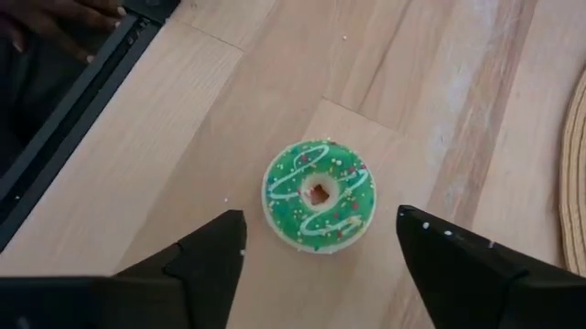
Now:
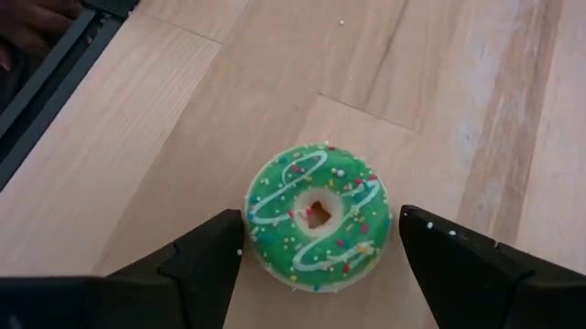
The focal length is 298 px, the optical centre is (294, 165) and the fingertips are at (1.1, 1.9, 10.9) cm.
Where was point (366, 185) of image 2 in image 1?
[358, 173]
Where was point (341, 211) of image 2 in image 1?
[337, 192]
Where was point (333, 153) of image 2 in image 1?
[334, 147]
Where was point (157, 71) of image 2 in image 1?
[189, 72]
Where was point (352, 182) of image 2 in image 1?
[347, 170]
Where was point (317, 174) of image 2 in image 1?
[320, 162]
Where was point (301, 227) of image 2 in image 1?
[306, 203]
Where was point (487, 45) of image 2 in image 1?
[463, 64]
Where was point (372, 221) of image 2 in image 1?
[361, 200]
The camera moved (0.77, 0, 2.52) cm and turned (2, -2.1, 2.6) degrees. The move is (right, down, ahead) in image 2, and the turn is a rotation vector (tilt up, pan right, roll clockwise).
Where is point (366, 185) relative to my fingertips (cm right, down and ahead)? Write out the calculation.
In image 1: (358, 173)
Lens distortion: small
Corrected for the turn = (358, 173) rotated by (-2, 2.1, -2.6) degrees = (370, 180)
Shift in y = 180 - 185 = -5 px, too small to triangulate
Estimated depth ≈ 9.2 cm
Right of the camera = (x - centre x) * depth / focal length = (366 - 294) * 9.2 / 298 = 2.2 cm
Down from the camera = (y - centre y) * depth / focal length = (185 - 165) * 9.2 / 298 = 0.6 cm
From the fingertips = (right, down, depth) - fingertips = (2.2, 0.6, 9.2) - (1.1, 1.9, 10.9) = (1.1, -1.3, -1.7) cm
If I closed now, would that point be between the fingertips? maybe
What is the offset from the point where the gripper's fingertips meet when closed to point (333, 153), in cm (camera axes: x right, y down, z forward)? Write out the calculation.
In image 1: (334, 147)
Lens distortion: small, but the shift is too small to rely on once the turn is undone
Estimated depth ≈ 9.4 cm
Right of the camera = (x - centre x) * depth / focal length = (333 - 294) * 9.4 / 298 = 1.2 cm
Down from the camera = (y - centre y) * depth / focal length = (153 - 165) * 9.4 / 298 = -0.4 cm
From the fingertips = (right, down, depth) - fingertips = (1.2, -0.4, 9.4) - (1.1, 1.9, 10.9) = (0.1, -2.3, -1.5) cm
If I closed now, would that point be between the fingertips? no
